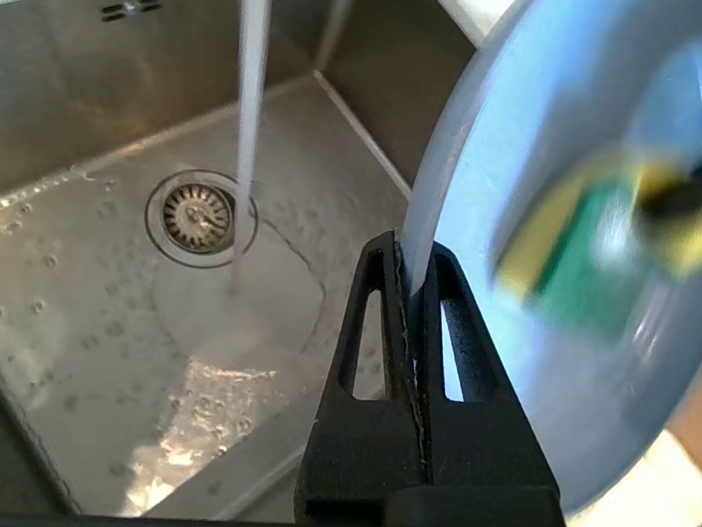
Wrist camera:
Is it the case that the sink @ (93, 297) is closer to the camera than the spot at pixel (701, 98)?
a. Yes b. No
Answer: b
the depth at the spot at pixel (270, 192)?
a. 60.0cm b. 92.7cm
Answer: a
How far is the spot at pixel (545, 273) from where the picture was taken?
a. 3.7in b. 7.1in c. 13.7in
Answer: b
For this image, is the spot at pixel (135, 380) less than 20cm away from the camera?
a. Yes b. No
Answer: b
